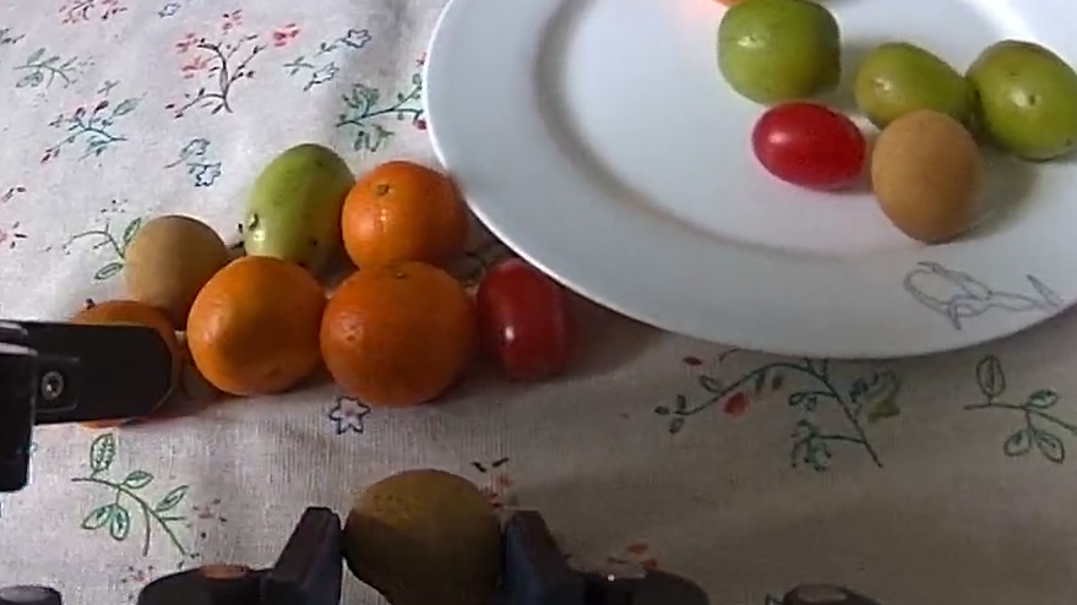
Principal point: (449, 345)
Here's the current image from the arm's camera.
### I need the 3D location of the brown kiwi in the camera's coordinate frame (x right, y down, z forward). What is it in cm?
0.1, 3.6, 13.4

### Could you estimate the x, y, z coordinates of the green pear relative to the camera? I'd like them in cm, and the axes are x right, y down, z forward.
-2.8, -2.7, 21.4

